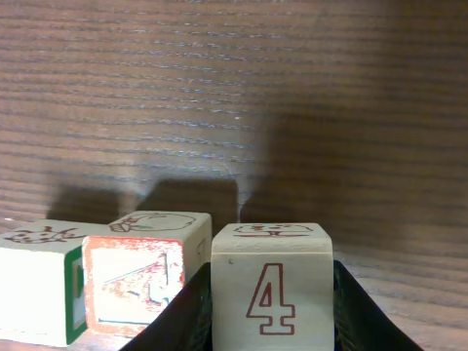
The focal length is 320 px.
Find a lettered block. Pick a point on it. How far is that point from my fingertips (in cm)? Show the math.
Where the fingertips would meet: at (266, 290), depth ≈ 9.5 cm
Lettered block: at (271, 257), depth ≈ 8.0 cm
Forward = object depth - fingertip depth = 8.0 - 9.5 = -1.5 cm
Right of the fingertips ≈ 0.1 cm
Down from the fingertips ≈ -1.4 cm
Distance = sqrt(forward^2 + right^2 + down^2) = sqrt((-1.5)^2 + 0.1^2 + (-1.4)^2) = 2.1 cm
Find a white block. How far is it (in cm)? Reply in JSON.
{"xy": [23, 263], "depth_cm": 9.2}
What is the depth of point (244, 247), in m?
0.081
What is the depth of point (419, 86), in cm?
10.5
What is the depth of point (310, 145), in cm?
11.0
